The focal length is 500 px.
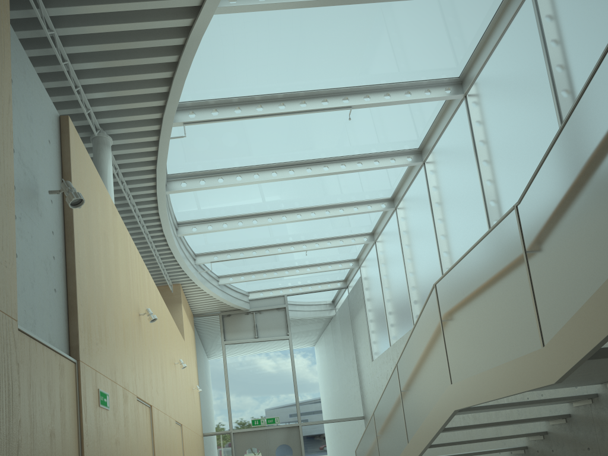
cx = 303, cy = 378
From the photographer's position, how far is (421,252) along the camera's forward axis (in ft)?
30.8

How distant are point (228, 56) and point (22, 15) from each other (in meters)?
2.28

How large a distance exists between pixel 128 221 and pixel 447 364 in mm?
6189

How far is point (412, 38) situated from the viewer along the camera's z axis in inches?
245

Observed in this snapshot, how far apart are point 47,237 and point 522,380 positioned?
3.50 m

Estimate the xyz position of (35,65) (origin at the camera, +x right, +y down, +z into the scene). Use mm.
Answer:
(-2652, -3093, 4979)

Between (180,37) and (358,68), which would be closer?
(180,37)

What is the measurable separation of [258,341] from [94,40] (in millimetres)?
10359

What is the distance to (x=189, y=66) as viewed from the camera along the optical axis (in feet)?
17.4

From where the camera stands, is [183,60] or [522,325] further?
[183,60]

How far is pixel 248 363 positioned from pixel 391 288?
526cm

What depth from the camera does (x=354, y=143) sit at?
8.27 m

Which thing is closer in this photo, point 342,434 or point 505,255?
point 505,255

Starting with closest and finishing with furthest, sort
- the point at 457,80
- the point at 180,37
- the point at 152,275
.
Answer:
1. the point at 180,37
2. the point at 457,80
3. the point at 152,275

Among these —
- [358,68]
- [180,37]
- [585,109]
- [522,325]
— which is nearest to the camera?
[585,109]

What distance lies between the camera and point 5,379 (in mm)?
2579

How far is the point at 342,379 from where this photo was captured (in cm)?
1505

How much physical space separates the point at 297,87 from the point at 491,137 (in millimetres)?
2632

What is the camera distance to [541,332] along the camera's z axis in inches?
130

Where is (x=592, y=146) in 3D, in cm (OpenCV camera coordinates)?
(154, -124, 268)

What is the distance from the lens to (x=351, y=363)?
1516 centimetres

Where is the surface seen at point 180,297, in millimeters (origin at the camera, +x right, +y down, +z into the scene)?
(-2910, -1932, 11913)

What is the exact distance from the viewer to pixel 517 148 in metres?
6.05
